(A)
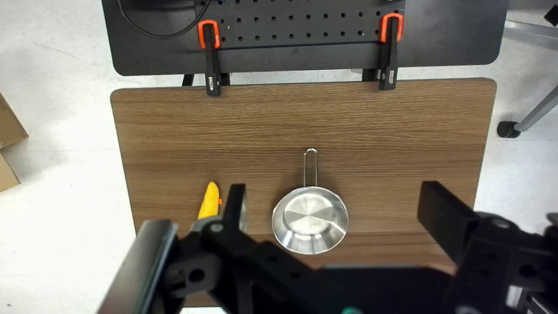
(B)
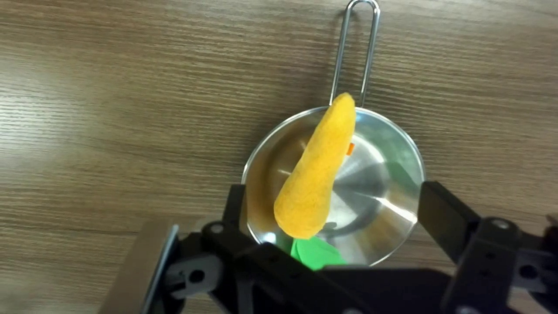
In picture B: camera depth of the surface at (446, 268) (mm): 292
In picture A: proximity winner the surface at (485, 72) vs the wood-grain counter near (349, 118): wood-grain counter near (349, 118)
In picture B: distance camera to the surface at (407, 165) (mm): 231
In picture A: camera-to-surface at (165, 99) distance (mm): 520
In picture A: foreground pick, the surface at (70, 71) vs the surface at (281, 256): surface at (281, 256)
